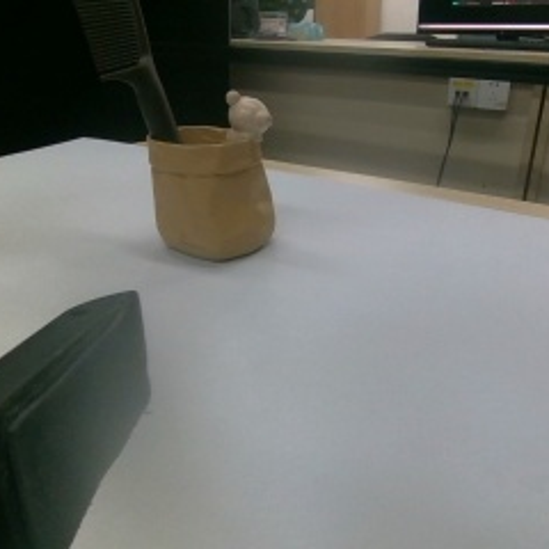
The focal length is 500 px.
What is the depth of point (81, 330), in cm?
7.2
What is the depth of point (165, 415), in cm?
21.0
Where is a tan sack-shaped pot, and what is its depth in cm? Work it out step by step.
Position in the image: (213, 197)
Opposite edges: (154, 198), (267, 186)
Apparent size = √((267 − 154)² + (198 − 186)²) = 114 px
Actual size ≈ 7.7 cm
Depth = focal length × actual size / apparent size = 500 × 7.7 / 114 = 33.8 cm
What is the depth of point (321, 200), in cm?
45.8
